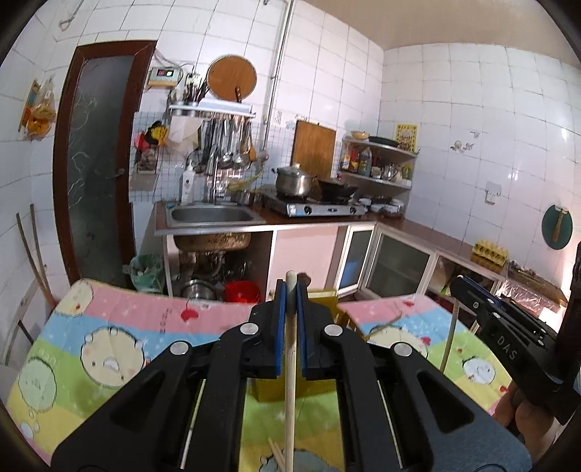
What distance is the point at (x=170, y=363) from the camera at? Reply in plain English.
0.05 metres or so.
At what distance from the camera does the point at (x=114, y=218) appear? Reply in plain English.
Looks like 1.17 metres.
farther from camera: the point at (x=180, y=170) or the point at (x=172, y=326)? Reply in plain English.
That's the point at (x=180, y=170).
Checking: how far is the point at (x=114, y=218) from the point at (x=172, y=326)? Reply in plain English.
1.26 metres
